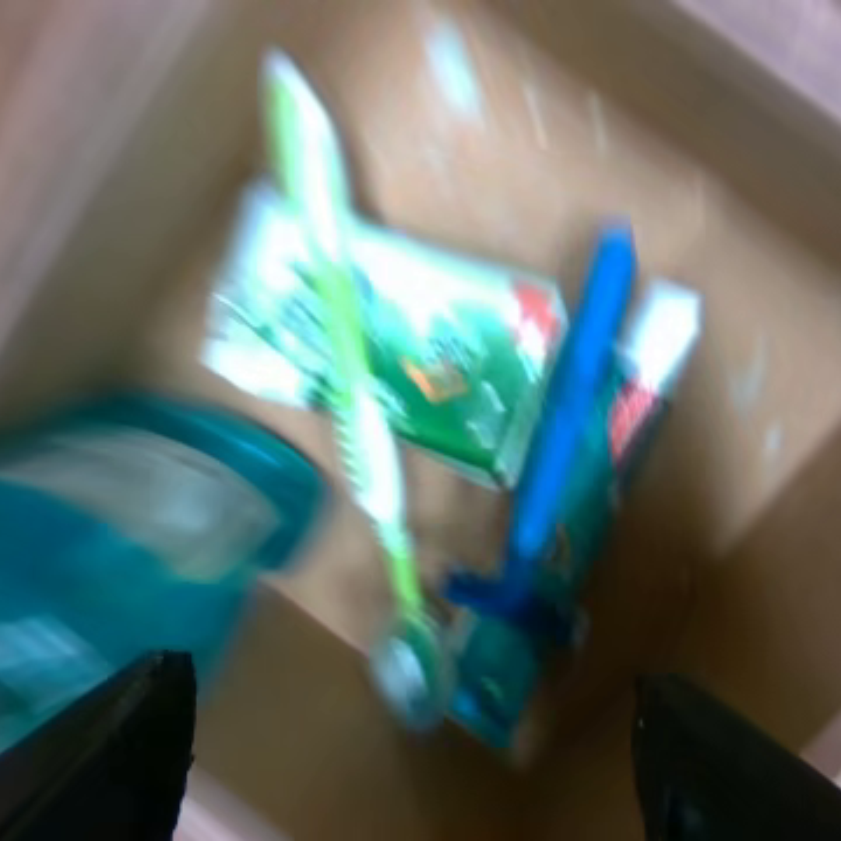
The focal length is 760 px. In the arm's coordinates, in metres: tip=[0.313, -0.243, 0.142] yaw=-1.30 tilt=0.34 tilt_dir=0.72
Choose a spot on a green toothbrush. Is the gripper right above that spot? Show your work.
Green toothbrush: at (409, 664)
Going straight down, the gripper lands at: (471, 475)
Offset right in the picture ≈ -0.020 m
Offset up in the picture ≈ -0.070 m
Picture right, in the arm's axes = (cos(yaw), sin(yaw)) = (cos(-1.30), sin(-1.30)) = (0.267, -0.964)
Picture up, in the arm's axes = (-sin(yaw), cos(yaw)) = (0.964, 0.267)
Move = offset right * picture right + offset up * picture up = -0.020 * (0.267, -0.964) + (-0.070) * (0.964, 0.267) = (-0.073, 0.001) m
New position = tip + move = (0.313, -0.243) + (-0.073, 0.001) = (0.240, -0.242) m
Length of the move = sqrt((-0.073)^2 + 0.001^2) = 0.073 m
Lined up (within 0.02 m)? 0.073 >= 0.02, so no
